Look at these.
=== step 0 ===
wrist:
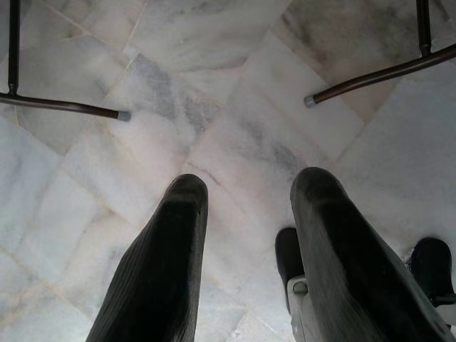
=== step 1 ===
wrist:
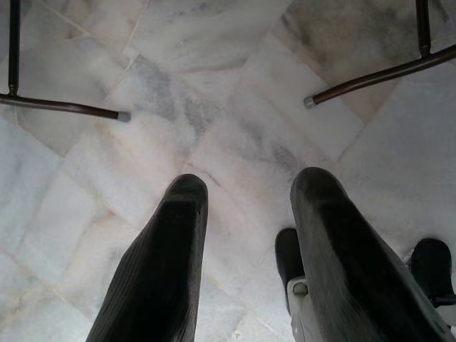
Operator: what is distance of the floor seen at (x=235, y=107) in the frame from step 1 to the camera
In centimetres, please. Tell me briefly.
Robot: Depth: 70.9 centimetres.
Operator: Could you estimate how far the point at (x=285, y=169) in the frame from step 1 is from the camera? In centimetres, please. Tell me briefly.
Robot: 68.0 centimetres, roughly.
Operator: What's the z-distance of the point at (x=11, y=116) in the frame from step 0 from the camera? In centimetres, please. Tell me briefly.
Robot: That's 81.4 centimetres.
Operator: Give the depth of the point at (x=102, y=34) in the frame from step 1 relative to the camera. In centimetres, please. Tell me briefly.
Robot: I'd estimate 79.7 centimetres.
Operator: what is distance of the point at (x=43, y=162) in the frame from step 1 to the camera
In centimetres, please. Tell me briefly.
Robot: Around 77.9 centimetres.
